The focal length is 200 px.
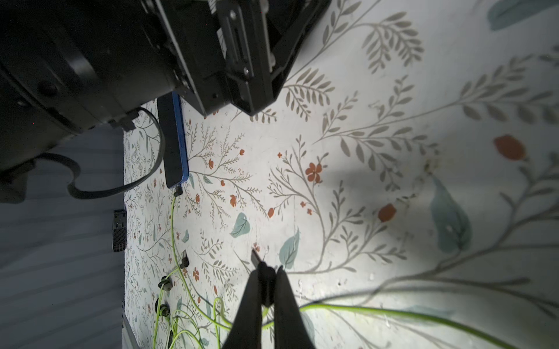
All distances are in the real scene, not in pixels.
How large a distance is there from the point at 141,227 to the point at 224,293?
328 mm

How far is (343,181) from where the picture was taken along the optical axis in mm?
118

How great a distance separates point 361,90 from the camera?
0.111 metres

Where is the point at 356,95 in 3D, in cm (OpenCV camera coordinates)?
(5.0, -4.1, 11.3)

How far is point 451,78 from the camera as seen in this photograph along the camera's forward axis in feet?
0.278

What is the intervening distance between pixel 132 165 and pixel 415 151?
0.571m

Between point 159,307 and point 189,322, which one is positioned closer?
point 189,322

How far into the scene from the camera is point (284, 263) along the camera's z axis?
0.496ft

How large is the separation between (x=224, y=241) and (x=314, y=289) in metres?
0.109

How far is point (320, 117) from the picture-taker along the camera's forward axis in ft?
0.422

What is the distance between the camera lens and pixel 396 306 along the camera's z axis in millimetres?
100

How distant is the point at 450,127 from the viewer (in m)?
0.085

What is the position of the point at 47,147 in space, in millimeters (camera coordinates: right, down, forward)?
(-97, -10, 85)

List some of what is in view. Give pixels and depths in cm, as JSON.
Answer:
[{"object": "blue-rimmed phone", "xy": [174, 142], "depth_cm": 28.2}, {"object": "plug", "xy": [178, 191], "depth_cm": 27.8}]

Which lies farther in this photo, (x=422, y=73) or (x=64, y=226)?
(x=64, y=226)

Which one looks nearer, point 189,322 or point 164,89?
point 164,89

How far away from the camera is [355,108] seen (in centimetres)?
11.3

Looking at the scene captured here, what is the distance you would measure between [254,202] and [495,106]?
15.1cm
